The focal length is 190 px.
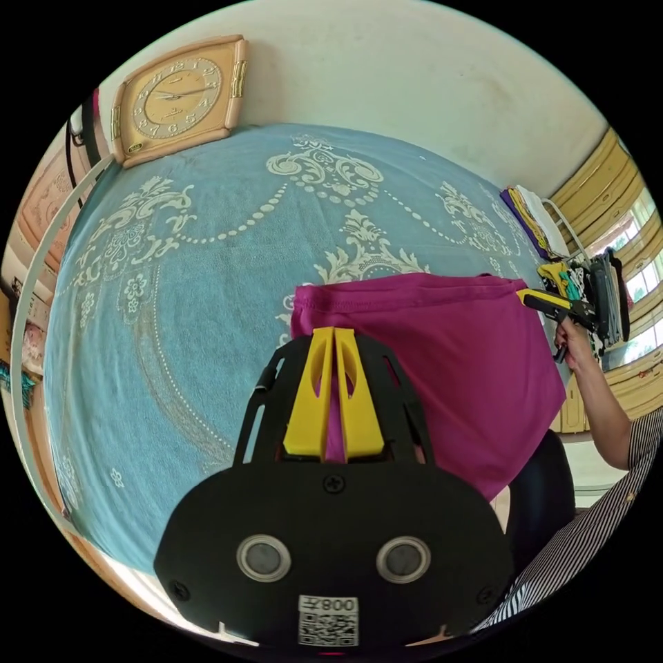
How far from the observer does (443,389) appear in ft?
0.70

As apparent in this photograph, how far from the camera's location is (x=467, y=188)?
1.637 feet

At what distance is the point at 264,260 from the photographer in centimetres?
23.3

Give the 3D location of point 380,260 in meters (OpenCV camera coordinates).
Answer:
(0.071, -0.114, 0.273)

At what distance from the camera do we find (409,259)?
0.946ft

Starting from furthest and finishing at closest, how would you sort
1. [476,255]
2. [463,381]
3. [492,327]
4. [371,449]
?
[476,255] > [492,327] > [463,381] > [371,449]

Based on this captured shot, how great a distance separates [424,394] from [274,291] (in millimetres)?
214

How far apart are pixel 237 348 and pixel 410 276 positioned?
0.23 m

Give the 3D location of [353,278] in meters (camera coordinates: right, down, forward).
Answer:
(0.027, -0.078, 0.251)

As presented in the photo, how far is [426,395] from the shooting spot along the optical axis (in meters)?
0.20

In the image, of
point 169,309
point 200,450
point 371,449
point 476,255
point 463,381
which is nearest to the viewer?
point 371,449

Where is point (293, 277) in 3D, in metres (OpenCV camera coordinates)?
(-0.049, -0.074, 0.233)

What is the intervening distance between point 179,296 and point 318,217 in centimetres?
23.4

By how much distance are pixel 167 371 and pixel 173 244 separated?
7.44 inches

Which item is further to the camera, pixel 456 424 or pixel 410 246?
pixel 410 246

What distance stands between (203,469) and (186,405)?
0.07m

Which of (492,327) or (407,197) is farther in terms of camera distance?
(407,197)

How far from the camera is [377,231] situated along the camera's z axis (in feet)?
0.96

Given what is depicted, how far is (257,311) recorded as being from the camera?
0.21 metres

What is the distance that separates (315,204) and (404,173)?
1.077 feet

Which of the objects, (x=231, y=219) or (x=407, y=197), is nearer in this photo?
(x=231, y=219)

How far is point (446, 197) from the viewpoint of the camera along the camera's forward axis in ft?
1.33

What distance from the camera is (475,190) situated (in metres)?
0.52
